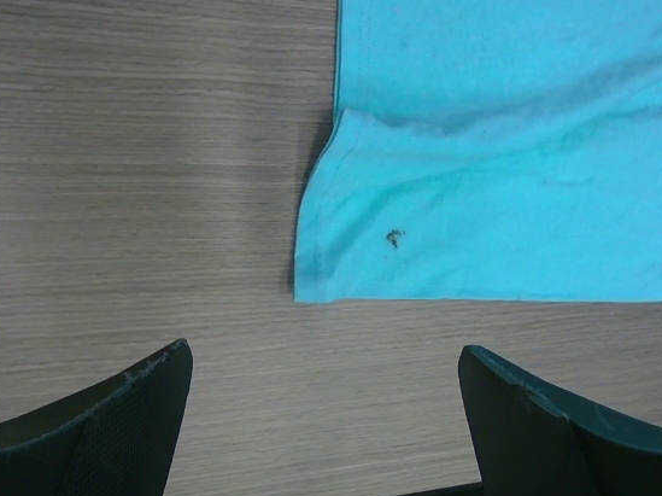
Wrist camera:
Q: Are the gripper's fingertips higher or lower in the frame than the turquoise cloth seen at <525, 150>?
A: lower
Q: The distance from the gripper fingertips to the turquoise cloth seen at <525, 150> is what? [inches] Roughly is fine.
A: 9
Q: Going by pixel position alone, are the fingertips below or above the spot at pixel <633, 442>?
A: above
